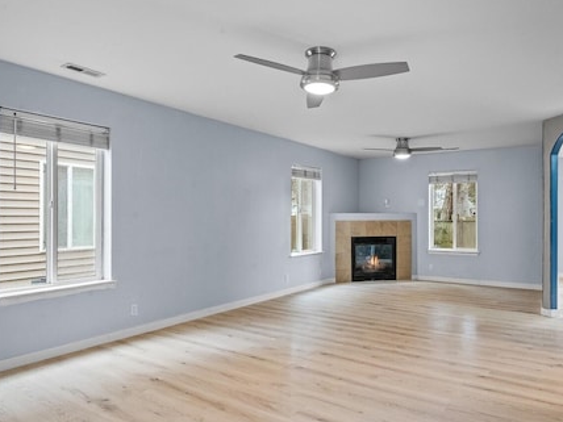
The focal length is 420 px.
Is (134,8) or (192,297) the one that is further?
(192,297)

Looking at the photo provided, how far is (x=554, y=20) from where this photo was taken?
2595mm

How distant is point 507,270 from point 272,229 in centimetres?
441

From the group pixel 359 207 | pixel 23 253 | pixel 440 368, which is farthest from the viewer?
pixel 359 207

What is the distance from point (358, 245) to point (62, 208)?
17.5 ft

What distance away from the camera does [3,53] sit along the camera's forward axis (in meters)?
3.65

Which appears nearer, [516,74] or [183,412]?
[183,412]

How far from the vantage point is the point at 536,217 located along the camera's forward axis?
7.06m

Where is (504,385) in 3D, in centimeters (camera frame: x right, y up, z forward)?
(170, -133, 296)

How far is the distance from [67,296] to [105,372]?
0.95 meters

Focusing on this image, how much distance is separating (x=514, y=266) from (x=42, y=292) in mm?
7151

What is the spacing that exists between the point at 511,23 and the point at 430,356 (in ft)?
9.14

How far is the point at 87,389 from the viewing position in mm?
3264

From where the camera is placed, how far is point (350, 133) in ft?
21.0

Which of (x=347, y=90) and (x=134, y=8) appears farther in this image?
(x=347, y=90)

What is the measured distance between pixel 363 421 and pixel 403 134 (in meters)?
4.84

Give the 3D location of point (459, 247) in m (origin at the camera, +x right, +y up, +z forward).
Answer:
(3.54, -0.73, 7.92)

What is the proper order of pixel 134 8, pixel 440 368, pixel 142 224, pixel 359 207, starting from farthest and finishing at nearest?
pixel 359 207 → pixel 142 224 → pixel 440 368 → pixel 134 8

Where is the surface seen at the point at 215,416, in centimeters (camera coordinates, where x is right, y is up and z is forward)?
(-42, -133, 274)

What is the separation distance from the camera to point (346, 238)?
321 inches

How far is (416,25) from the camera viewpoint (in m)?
2.76

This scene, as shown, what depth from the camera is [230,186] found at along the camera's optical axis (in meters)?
5.99

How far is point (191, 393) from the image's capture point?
3.11m
